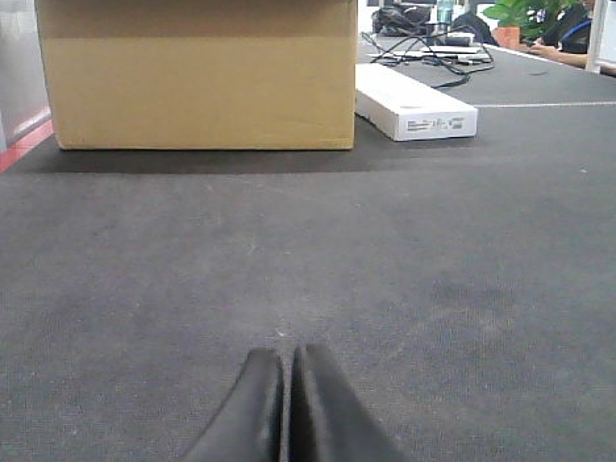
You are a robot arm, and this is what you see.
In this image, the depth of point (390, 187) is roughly 83 cm.
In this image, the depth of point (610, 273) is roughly 59 cm.
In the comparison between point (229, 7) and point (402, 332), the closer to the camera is point (402, 332).
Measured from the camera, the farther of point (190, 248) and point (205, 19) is point (205, 19).
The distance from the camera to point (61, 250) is 63 cm.
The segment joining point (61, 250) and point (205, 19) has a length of 43 cm.
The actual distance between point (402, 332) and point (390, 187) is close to 36 cm.
